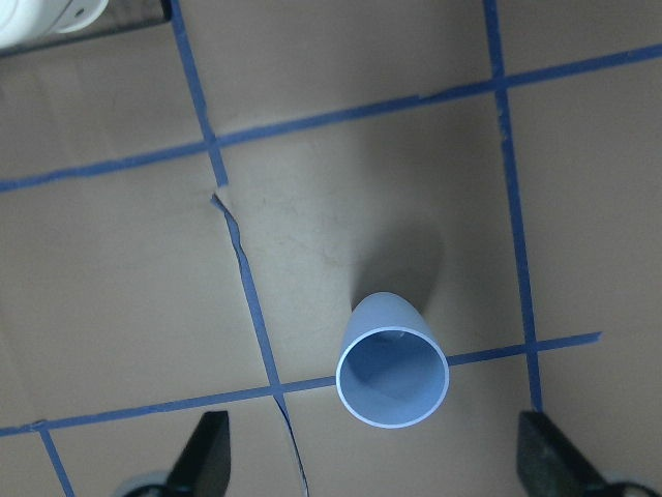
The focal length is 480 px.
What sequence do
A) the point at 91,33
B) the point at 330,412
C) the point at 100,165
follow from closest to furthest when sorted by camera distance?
the point at 91,33
the point at 100,165
the point at 330,412

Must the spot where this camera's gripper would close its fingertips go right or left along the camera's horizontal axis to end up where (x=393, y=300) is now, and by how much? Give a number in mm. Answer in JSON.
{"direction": "right", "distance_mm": 37}

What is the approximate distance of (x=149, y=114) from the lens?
0.395 m

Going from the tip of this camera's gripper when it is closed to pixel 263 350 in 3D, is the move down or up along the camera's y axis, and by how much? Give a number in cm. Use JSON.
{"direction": "down", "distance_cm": 3.6}

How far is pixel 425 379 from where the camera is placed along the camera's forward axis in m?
0.363

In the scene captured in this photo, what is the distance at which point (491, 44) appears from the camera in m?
0.374

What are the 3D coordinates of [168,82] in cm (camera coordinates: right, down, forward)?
(-13.4, -13.6, 38.9)

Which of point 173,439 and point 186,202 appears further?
point 173,439

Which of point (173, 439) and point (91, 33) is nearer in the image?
point (91, 33)

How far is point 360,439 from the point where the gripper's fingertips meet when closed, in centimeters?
33.7

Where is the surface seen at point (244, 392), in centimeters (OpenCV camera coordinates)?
(-8.6, 13.7, 46.2)

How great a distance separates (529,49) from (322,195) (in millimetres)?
199

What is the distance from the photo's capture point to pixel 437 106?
38.7 centimetres

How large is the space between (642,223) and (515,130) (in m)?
0.138

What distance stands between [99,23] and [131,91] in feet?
0.179

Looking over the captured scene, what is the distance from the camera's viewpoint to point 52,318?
44.6cm

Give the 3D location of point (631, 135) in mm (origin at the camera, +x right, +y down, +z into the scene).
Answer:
(242, -94, 389)

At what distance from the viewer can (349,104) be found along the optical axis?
1.276 ft

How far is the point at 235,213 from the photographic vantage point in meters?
0.415

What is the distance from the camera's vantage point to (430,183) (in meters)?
0.404

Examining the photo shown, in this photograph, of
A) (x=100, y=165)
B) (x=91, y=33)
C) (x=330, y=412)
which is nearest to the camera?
(x=91, y=33)

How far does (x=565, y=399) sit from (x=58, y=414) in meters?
0.492

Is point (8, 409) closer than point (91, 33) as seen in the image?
No

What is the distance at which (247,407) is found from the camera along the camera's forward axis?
465 mm

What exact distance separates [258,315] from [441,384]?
18.1cm

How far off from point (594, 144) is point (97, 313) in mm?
457

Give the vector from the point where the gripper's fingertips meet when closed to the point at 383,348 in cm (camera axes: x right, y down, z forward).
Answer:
(3.2, 3.1, 27.1)
